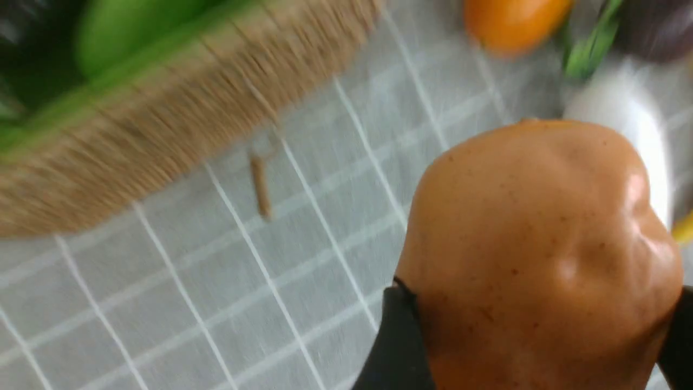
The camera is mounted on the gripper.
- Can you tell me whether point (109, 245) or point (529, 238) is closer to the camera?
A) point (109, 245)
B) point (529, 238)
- B
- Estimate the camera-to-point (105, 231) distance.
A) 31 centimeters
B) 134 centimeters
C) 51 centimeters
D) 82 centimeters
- A
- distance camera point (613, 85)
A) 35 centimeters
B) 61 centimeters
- A
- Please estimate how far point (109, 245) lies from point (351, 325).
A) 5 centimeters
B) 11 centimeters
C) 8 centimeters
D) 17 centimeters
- D
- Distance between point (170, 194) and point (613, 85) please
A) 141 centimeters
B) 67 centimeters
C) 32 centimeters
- C
